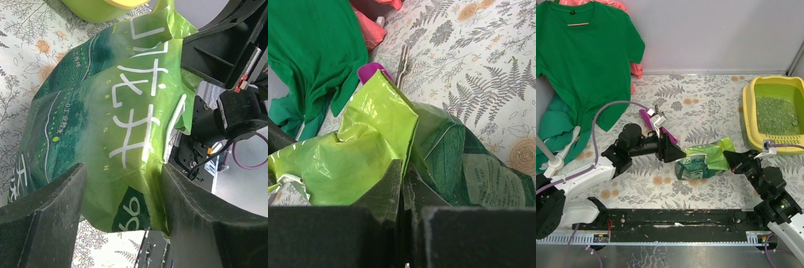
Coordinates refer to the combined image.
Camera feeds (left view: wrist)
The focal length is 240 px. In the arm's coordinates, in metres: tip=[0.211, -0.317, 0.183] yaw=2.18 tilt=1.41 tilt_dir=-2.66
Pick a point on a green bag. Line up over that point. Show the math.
Green bag: pixel (107, 111)
Where the gripper would land: (124, 166)
Offset right in the image ≈ -0.009 m
Offset up in the image ≈ 0.042 m
Image right, in the arm's axes = (cos(yaw), sin(yaw)) = (cos(2.18), sin(2.18)) = (-0.572, 0.820)
Image up, in the arm's axes = (-sin(yaw), cos(yaw)) = (-0.820, -0.572)
Move = offset right × image right + offset up × image up = -0.009 × (-0.572, 0.820) + 0.042 × (-0.820, -0.572) = (-0.029, -0.031) m
New position = tip + move = (0.211, -0.317) + (-0.029, -0.031) = (0.182, -0.348) m
Length of the move = √((-0.029)² + (-0.031)²) = 0.042 m
Lined up to begin with (within 0.02 m)? 0.042 ≥ 0.02, so no
